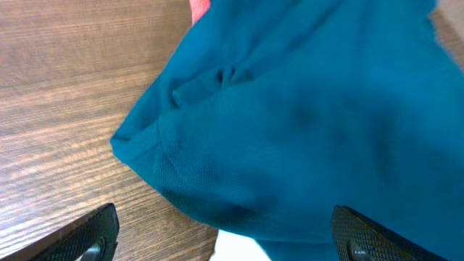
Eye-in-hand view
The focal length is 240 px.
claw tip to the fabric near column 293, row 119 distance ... 92 millimeters
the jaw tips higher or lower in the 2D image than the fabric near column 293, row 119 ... lower
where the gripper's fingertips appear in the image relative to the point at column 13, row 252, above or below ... above
